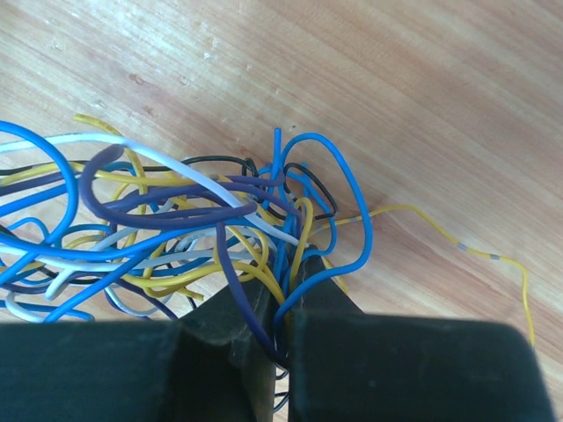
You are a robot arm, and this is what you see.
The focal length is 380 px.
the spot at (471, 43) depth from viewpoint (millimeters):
110
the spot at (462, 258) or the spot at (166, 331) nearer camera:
spot at (166, 331)
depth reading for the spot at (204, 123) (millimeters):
136
